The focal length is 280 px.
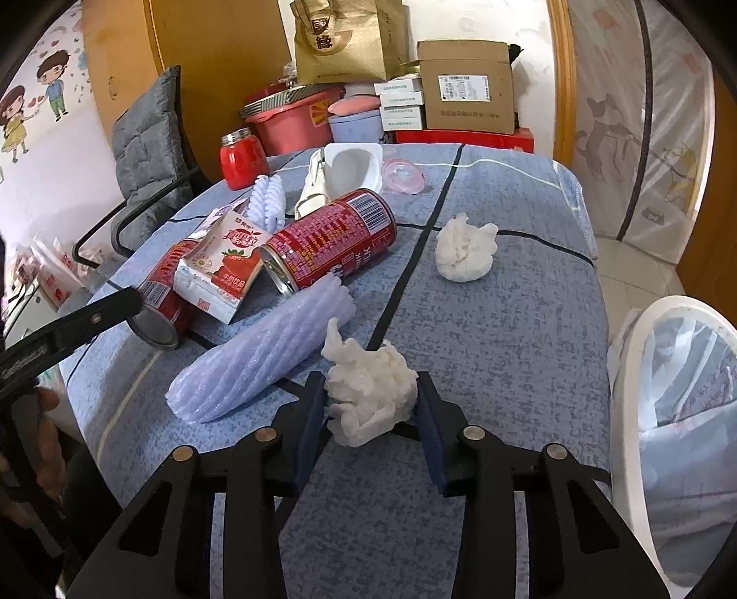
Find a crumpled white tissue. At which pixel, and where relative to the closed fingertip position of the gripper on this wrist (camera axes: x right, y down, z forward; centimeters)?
[369, 392], offset (0.0, -0.6, -2.7)

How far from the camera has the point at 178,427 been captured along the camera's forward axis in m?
0.13

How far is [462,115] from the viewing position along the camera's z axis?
1.930ft

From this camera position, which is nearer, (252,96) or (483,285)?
(483,285)

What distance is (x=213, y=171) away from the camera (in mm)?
697

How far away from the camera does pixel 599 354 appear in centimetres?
12.2

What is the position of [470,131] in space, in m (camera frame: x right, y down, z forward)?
(0.280, -0.478, 0.611)

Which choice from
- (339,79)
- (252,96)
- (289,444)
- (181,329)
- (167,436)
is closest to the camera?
(289,444)

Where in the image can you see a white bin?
(668,314)

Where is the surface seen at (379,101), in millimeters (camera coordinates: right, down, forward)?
(40, -619, 674)

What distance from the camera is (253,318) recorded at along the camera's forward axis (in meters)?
0.19

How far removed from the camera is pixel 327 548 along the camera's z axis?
0.08 metres

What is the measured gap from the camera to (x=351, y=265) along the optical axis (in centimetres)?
18.5

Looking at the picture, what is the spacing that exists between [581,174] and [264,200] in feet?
4.06

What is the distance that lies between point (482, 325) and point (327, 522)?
127 millimetres

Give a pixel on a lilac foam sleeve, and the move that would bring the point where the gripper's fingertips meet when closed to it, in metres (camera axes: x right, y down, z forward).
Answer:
(263, 364), offset (-0.052, -0.009, 0.003)

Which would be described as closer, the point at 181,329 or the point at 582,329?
the point at 582,329

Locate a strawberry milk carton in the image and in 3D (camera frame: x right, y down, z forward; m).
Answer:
(221, 267), at (-0.096, -0.028, 0.170)

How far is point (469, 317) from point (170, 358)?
209 millimetres

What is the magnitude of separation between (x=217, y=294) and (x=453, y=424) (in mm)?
160

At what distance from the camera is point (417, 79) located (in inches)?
21.91
